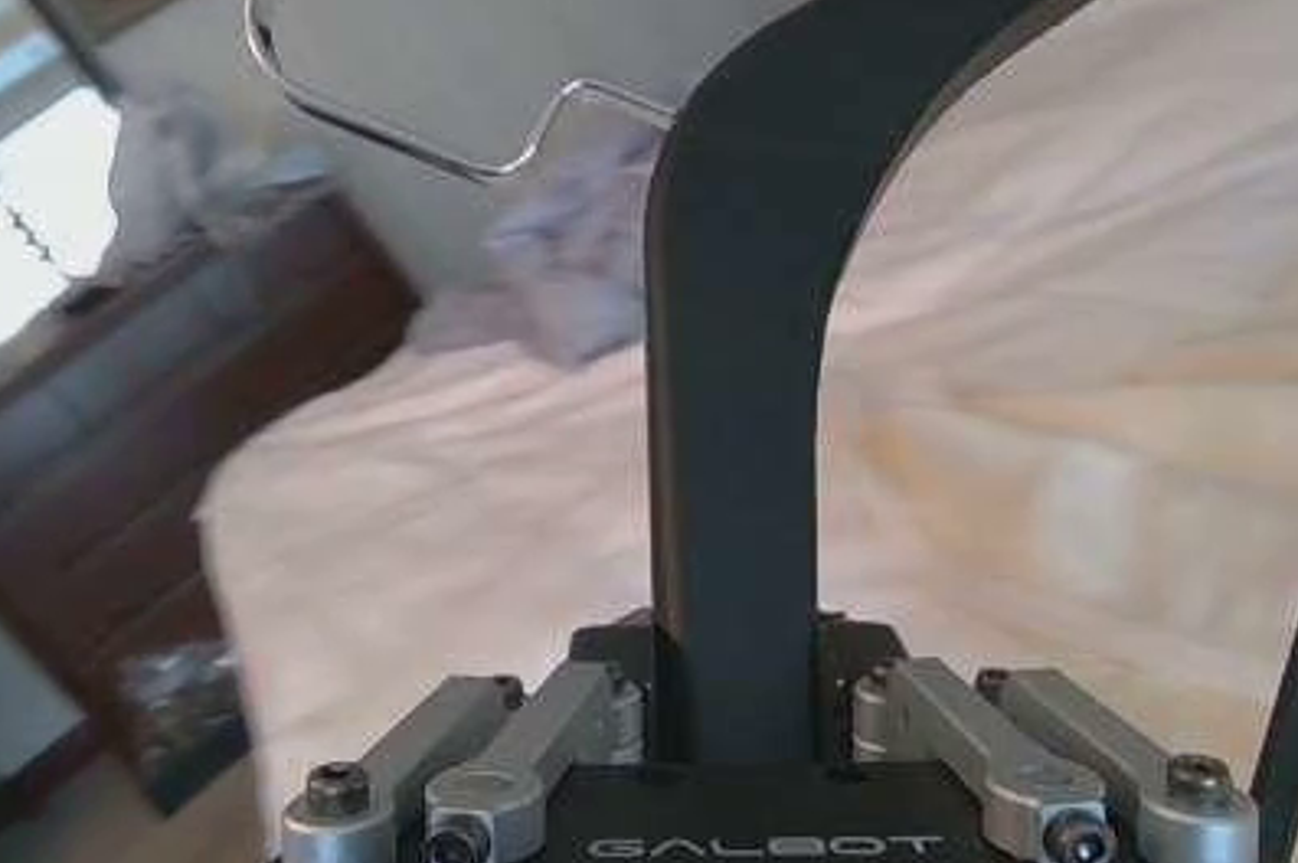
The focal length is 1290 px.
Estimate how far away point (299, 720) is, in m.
0.691
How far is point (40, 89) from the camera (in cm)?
307.4
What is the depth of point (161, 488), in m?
2.795
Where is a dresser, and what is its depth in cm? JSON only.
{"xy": [50, 485], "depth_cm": 271.6}
